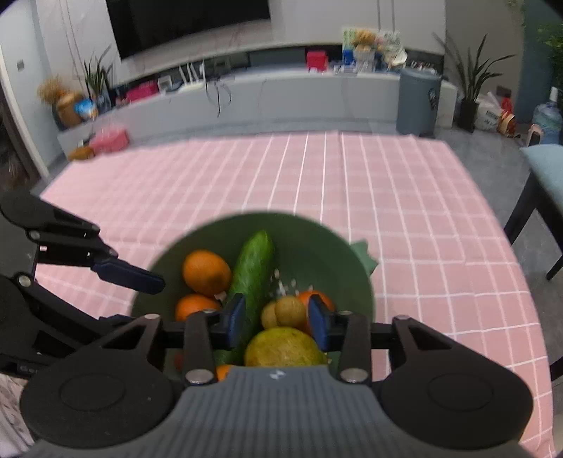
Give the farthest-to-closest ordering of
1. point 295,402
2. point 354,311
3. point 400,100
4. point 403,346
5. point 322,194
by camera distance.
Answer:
1. point 400,100
2. point 322,194
3. point 354,311
4. point 403,346
5. point 295,402

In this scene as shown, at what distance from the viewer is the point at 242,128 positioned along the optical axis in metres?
1.600

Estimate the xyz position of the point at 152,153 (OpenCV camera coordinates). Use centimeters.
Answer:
(-31.2, -20.7, 57.9)

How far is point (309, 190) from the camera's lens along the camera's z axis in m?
0.390

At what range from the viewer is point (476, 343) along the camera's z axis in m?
0.193

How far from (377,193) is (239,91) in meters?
1.443

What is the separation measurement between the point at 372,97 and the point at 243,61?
3.022ft

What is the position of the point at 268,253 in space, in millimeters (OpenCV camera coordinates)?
(-9, 15, 238)

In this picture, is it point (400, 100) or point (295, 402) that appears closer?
point (295, 402)

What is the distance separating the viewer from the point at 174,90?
5.143 feet

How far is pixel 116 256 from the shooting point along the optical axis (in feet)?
0.524

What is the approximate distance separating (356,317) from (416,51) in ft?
6.425

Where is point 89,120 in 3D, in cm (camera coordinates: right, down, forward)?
(-165.3, -101.6, 169.4)

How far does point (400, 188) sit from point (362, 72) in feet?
4.547

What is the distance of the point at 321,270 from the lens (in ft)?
0.777

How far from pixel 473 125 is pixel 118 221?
207.2 cm

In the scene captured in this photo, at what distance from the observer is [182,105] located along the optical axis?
61.45 inches

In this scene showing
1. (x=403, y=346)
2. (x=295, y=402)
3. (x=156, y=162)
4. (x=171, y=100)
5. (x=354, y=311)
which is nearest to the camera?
(x=295, y=402)

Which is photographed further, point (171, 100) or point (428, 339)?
point (171, 100)

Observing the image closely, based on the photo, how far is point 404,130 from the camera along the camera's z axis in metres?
1.328

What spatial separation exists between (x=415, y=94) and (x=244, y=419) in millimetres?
1526

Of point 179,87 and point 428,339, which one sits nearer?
point 428,339

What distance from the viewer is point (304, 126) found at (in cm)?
152.3
